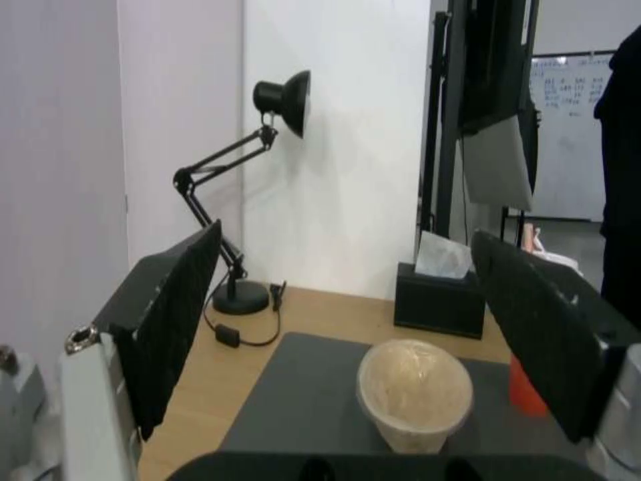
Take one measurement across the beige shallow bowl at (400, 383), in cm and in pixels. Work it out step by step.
Real size: about 15.5 cm
Edge pixels: (365, 354), (455, 430)
Size in pixels = sqrt((455 - 365)^2 + (430 - 354)^2) = 118 px
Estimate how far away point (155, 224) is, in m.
1.077
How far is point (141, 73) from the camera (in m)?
1.017
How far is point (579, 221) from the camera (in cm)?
252.0
